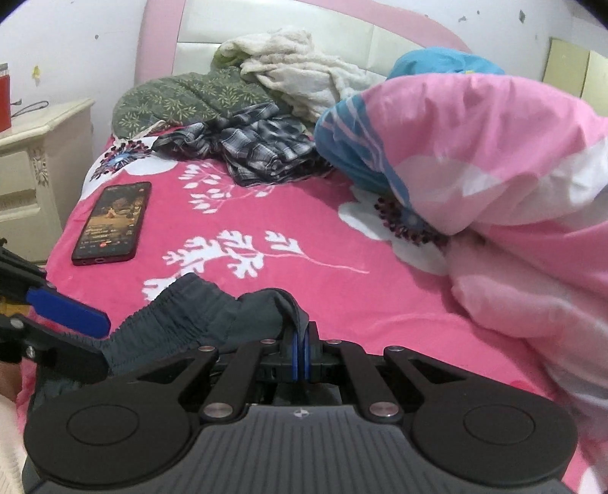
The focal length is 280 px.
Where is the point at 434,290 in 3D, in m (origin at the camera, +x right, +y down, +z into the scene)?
(0.158, 0.035, 0.308)

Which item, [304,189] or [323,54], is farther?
[323,54]

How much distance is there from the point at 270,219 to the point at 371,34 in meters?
0.90

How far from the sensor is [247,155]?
1.337 feet

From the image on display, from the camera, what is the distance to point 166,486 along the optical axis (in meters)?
0.03

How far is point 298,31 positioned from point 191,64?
32.8cm

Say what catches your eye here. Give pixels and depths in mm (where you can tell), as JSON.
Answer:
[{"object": "lit phone", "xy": [112, 224], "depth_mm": 267}, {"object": "shorts", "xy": [182, 323]}, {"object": "cream nightstand", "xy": [42, 152]}, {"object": "green cloth", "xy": [182, 99], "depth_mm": 542}, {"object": "plaid garment", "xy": [262, 148], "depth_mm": 409}, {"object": "white fleece", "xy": [296, 72], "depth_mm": 543}]

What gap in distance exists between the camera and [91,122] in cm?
67.3

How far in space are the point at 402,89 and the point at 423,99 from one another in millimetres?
30

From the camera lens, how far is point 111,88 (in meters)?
0.64

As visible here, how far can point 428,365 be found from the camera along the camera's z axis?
7.7 cm

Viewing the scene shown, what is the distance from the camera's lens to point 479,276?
0.871 feet

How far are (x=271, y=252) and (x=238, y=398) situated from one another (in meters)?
0.24

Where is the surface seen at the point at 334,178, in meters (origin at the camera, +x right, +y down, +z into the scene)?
(0.059, -0.146, 0.484)

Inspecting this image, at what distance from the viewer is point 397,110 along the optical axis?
27.1cm

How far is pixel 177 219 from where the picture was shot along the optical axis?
30.7 cm

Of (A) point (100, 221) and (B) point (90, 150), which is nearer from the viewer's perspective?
(A) point (100, 221)

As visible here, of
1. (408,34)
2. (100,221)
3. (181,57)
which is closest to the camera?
(100,221)
